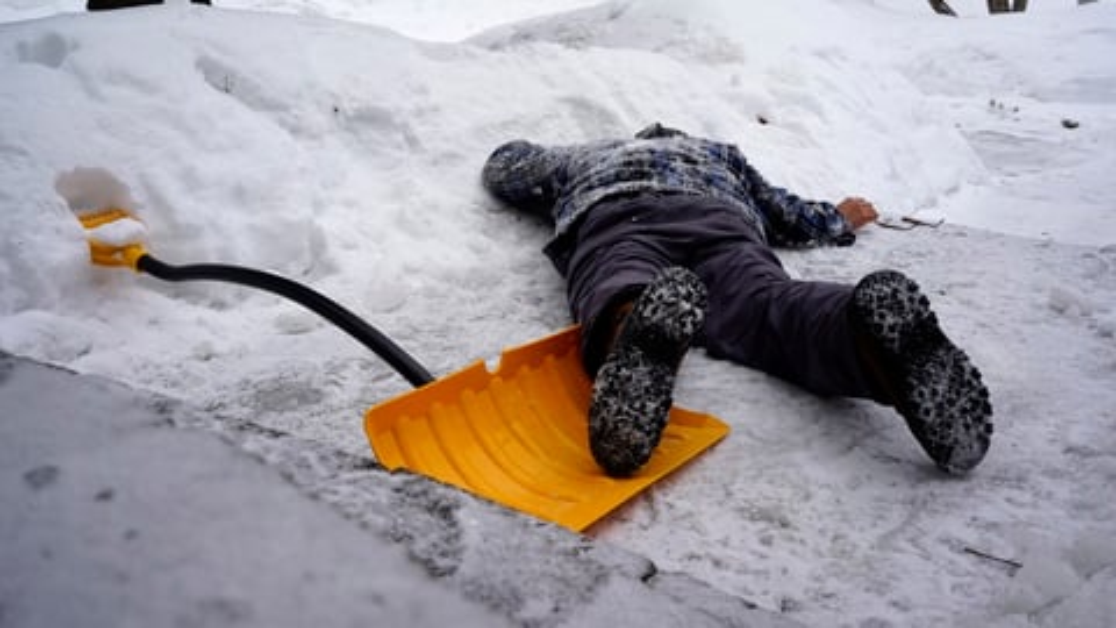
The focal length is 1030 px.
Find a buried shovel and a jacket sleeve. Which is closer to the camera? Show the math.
Buried shovel: pixel (461, 408), depth ≈ 175.9 cm
Jacket sleeve: pixel (793, 212), depth ≈ 273.5 cm
Comparison: 175.9 < 273.5
Closer to the camera: buried shovel
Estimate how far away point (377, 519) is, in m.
0.929
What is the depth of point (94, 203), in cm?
218.4
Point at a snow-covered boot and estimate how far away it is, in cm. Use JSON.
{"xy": [645, 370], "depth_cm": 165.3}
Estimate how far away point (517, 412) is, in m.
1.825
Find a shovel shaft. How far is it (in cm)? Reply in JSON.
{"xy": [298, 296], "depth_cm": 176.1}
